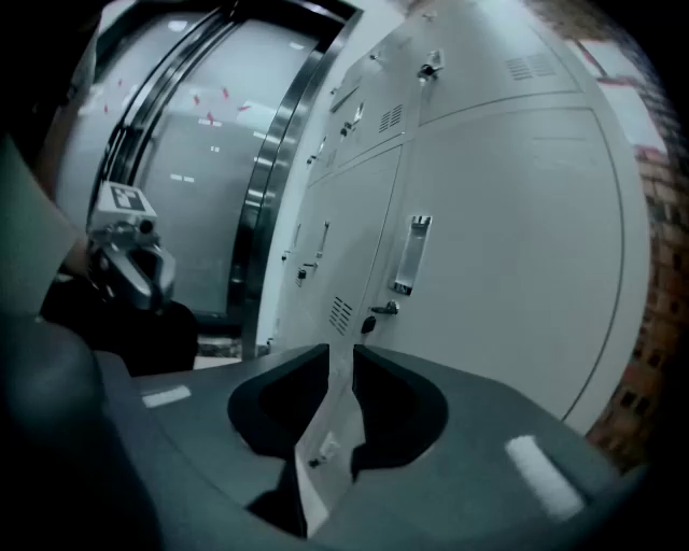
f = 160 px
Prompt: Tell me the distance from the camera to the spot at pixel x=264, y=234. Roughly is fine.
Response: 72 centimeters

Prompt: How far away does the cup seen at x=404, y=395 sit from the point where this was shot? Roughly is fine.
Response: Not found

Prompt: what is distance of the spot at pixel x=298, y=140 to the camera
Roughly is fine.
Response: 67 centimeters

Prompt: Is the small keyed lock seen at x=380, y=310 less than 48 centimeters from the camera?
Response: Yes

